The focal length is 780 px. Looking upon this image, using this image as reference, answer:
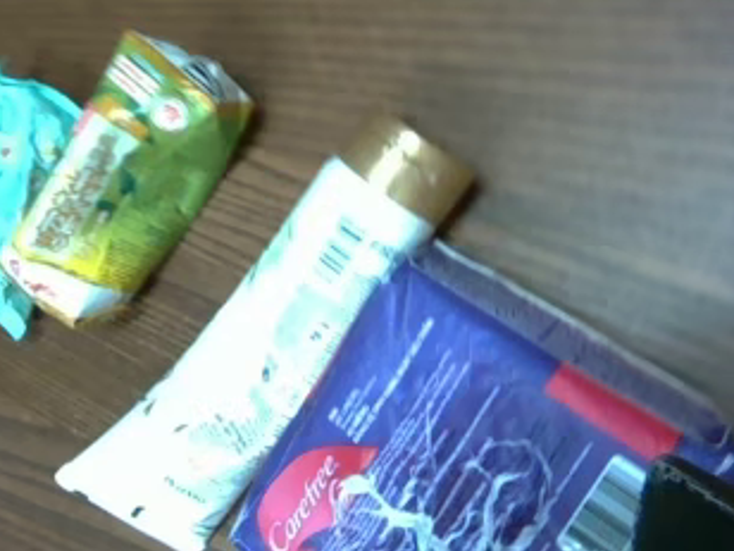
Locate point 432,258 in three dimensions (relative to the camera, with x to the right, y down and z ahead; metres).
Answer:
(0.022, -0.006, 0.280)

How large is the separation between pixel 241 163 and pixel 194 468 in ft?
0.454

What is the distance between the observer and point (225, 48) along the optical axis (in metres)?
0.364

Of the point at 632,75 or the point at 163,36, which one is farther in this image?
the point at 163,36

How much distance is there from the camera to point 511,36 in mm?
317

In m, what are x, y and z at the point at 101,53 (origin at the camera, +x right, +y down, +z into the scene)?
(-0.142, -0.118, 0.391)

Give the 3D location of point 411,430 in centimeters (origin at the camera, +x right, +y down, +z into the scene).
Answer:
(1.3, 5.0, 26.1)

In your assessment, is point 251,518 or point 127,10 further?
point 127,10

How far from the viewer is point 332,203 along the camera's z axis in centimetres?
29.0

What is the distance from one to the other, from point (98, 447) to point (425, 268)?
0.517 feet

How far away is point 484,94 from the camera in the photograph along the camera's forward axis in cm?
31.9

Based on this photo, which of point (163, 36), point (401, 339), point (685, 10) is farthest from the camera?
point (163, 36)

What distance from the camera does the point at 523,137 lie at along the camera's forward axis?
314mm

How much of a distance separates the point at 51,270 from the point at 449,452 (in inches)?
7.51

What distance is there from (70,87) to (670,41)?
290 millimetres

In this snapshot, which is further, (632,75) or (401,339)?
(632,75)

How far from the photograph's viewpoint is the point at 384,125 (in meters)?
0.285

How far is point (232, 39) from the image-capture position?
0.363m

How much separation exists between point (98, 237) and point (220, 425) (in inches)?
4.05

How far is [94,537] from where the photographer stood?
0.375m

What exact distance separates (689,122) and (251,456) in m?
0.205

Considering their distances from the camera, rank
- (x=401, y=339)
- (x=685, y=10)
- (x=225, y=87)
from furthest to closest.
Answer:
(x=225, y=87), (x=685, y=10), (x=401, y=339)

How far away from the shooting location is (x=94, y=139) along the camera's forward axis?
309mm
